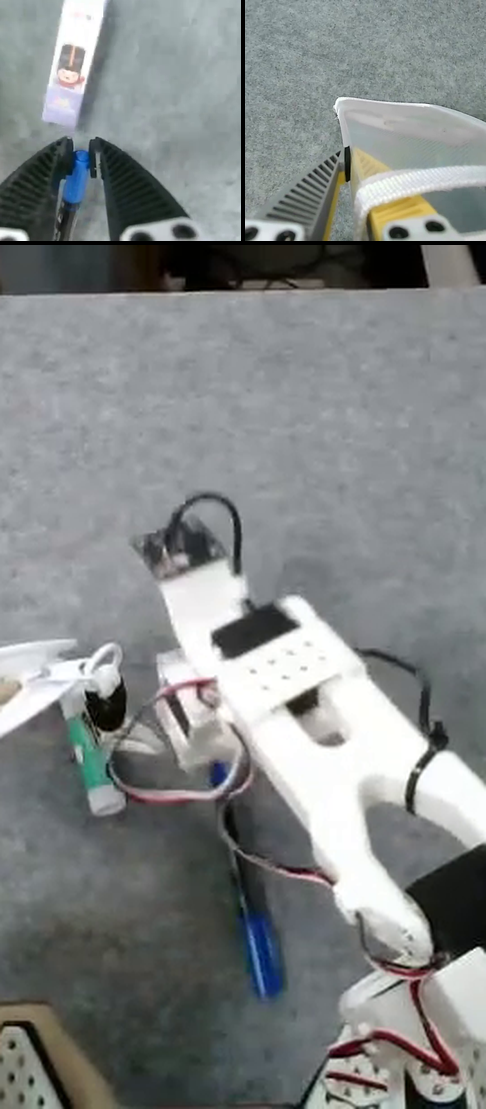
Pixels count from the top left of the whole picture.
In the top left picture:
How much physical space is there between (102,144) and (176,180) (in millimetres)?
51

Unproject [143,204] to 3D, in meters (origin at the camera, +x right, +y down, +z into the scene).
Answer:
(0.008, 0.028, 0.093)

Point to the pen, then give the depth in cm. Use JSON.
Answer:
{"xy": [72, 179], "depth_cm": 13.3}

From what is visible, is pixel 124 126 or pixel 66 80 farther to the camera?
pixel 124 126

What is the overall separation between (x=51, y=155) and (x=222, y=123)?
86 millimetres

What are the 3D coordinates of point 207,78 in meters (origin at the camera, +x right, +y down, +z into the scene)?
(0.041, -0.020, 0.131)

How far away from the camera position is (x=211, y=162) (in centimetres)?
15.0

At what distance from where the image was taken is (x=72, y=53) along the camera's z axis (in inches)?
4.34

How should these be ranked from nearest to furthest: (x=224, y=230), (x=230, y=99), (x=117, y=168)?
(x=117, y=168) → (x=230, y=99) → (x=224, y=230)

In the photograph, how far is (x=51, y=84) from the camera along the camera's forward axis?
116mm

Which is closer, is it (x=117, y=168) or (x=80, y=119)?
(x=117, y=168)

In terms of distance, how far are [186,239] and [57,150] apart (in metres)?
0.07

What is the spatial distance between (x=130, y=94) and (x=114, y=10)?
0.130ft

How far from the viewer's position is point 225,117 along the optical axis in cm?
13.9

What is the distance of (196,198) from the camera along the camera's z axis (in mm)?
160

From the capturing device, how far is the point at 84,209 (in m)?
0.16

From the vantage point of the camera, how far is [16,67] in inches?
5.01

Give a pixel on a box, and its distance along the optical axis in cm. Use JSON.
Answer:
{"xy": [76, 52], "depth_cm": 11.0}

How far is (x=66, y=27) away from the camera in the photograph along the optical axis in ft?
0.35
